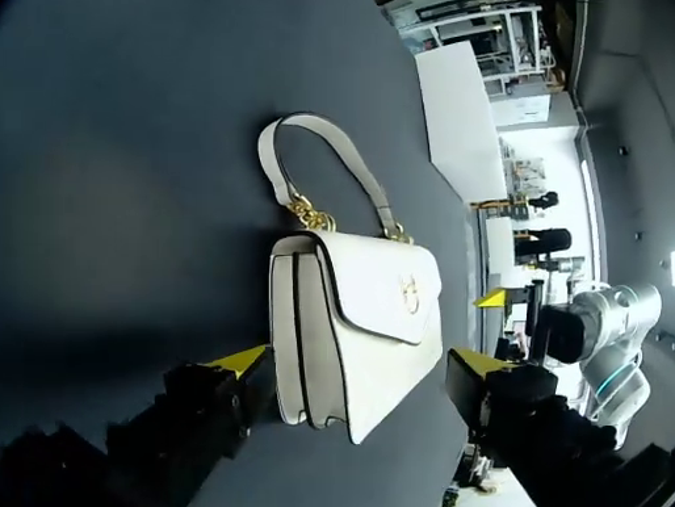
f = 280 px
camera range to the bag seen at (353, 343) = 6.4 in
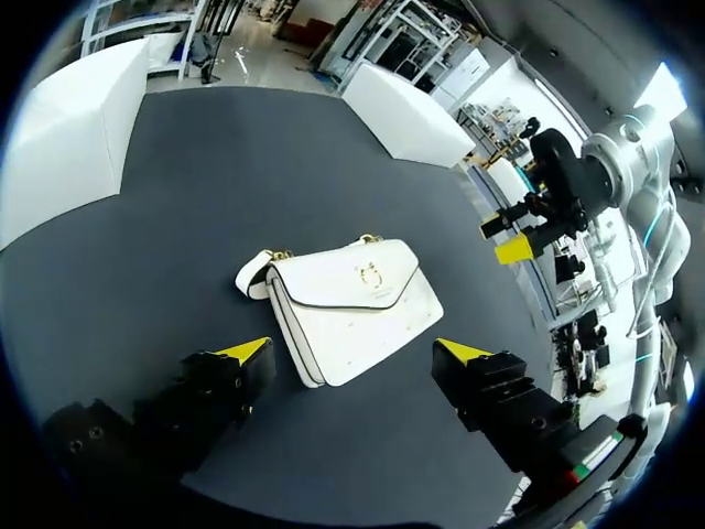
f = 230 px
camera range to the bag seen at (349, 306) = 9.1 in
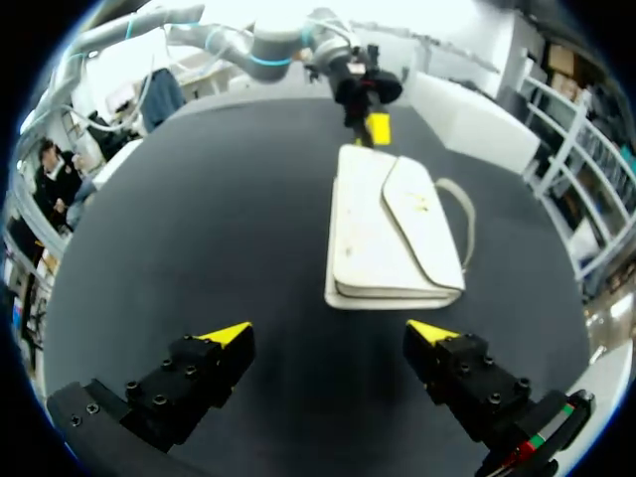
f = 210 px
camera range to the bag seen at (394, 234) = 7.2 in
